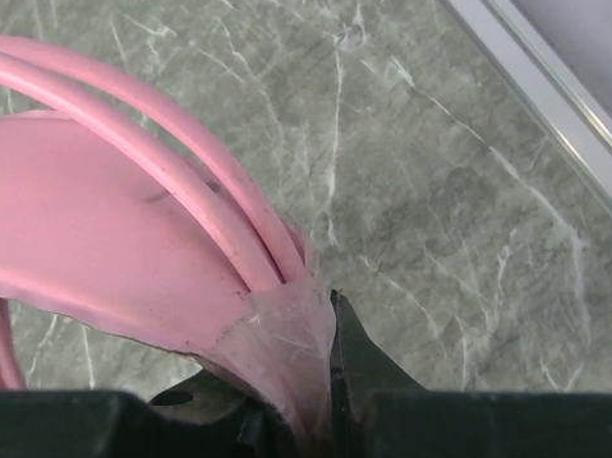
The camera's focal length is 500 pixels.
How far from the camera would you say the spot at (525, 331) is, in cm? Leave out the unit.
35.5

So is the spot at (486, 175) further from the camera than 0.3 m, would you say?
Yes

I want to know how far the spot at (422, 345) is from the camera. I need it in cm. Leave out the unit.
36.6

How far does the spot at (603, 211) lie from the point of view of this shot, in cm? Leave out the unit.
36.1

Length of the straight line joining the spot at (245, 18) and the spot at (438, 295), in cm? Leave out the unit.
28.6

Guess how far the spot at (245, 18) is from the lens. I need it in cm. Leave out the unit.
44.3

